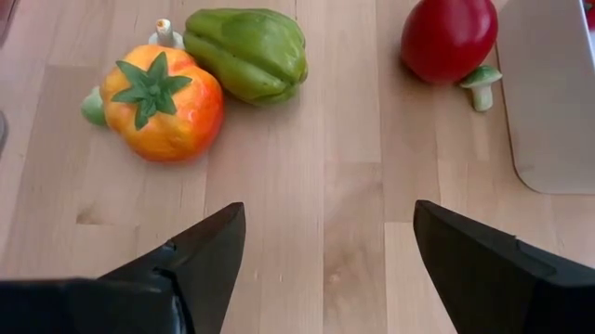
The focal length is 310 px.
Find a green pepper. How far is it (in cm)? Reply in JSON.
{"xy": [247, 51], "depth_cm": 20.7}
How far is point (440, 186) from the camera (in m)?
0.25
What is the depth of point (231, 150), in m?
0.25
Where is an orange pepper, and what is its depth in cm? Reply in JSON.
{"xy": [164, 102], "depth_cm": 18.7}
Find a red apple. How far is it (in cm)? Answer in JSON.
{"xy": [449, 37], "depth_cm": 22.1}
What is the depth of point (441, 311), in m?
0.23
